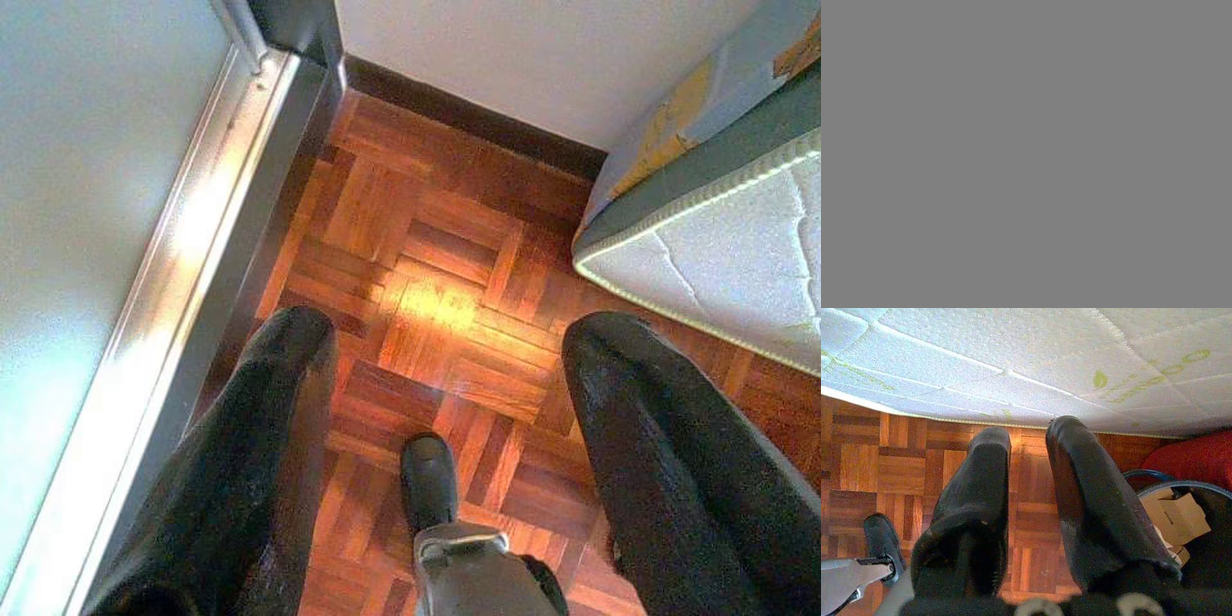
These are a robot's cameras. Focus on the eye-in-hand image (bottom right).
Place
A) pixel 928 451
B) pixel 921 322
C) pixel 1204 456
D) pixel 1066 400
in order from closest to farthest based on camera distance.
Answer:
pixel 921 322, pixel 1066 400, pixel 1204 456, pixel 928 451

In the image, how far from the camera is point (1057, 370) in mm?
227

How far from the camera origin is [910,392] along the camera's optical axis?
345 millimetres

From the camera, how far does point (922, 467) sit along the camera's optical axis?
687mm

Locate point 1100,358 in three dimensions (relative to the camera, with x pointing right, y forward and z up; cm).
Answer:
(5.6, 19.8, 7.7)

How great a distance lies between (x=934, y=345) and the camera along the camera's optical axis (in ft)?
0.620

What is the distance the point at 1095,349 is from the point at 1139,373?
0.220ft

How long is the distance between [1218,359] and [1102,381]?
0.092 meters

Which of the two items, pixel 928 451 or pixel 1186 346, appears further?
pixel 928 451

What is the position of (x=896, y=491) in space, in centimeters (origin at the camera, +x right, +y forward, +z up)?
(-34.6, 69.0, -8.6)

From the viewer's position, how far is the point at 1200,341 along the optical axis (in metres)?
0.168

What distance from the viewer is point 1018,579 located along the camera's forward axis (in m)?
0.718

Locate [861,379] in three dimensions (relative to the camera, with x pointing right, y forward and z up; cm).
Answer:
(-18.6, 29.0, 8.9)

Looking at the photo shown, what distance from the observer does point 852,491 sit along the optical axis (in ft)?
2.268

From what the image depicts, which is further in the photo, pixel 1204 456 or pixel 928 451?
pixel 928 451

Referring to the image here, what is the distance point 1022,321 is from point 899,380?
0.191 m

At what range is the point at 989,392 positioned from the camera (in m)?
0.314

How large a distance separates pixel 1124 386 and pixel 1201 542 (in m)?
0.411

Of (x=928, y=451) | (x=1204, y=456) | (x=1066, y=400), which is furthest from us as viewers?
(x=928, y=451)

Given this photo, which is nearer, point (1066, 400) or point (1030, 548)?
point (1066, 400)

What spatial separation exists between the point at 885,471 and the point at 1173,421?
0.680m

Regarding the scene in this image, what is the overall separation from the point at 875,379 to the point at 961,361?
12.7 cm

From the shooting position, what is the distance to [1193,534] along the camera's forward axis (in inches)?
18.85
